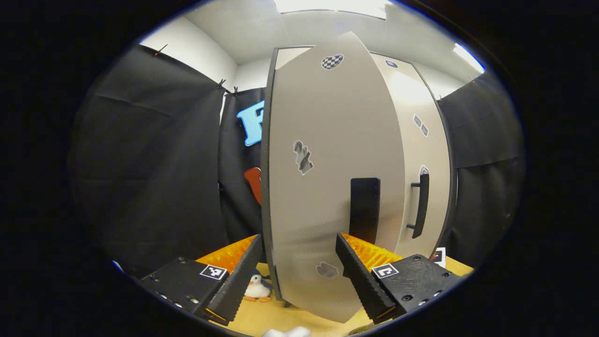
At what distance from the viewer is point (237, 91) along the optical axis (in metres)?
1.07

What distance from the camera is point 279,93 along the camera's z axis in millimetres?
332

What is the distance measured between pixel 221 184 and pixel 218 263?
41.46 inches

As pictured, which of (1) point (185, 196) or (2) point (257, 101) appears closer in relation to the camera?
(1) point (185, 196)

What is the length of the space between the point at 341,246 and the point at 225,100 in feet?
4.44

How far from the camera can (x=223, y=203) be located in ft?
3.28

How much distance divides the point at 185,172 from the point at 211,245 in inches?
23.53

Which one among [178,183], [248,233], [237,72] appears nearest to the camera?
[178,183]

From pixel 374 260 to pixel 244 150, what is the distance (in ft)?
3.65

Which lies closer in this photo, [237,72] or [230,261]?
[230,261]

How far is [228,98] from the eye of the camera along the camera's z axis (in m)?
1.03

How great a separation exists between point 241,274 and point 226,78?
2.12 meters

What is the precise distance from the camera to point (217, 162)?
3.194 ft

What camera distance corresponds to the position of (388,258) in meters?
0.09

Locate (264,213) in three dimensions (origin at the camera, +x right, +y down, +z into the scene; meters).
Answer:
(-0.083, 0.118, 0.338)

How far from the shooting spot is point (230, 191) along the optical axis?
1.02m

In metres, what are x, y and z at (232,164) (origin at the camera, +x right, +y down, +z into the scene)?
(-0.494, -0.054, 1.034)

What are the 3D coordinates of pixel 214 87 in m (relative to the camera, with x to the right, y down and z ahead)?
(-0.643, -0.714, 0.835)

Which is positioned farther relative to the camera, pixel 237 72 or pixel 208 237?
pixel 237 72

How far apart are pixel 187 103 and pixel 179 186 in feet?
1.89

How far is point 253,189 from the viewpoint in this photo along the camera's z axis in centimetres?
105.2

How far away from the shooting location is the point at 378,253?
0.316 ft

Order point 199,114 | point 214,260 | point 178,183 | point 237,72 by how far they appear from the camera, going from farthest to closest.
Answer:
point 237,72
point 199,114
point 178,183
point 214,260
